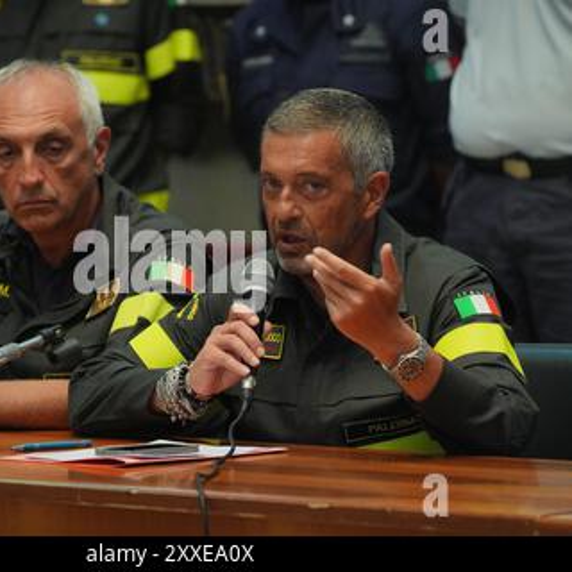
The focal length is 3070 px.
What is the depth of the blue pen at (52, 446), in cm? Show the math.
Edges: (12, 449), (92, 442)
True size across the line of sight ≈ 15.5 cm
Size in pixels = √((92 − 12)² + (449 − 442)²) = 80 px
Distance = focal length × true size / size in pixels = 3070 × 15.5 / 80 = 594.8 cm
